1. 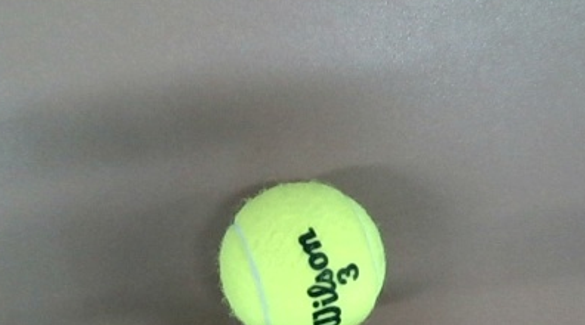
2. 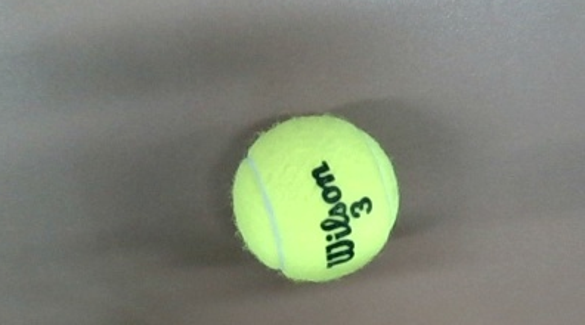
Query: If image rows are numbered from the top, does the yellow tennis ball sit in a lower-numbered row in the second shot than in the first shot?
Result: Yes
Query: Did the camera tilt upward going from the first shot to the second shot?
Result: No
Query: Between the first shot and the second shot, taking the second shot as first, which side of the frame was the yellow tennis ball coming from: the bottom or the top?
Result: The top
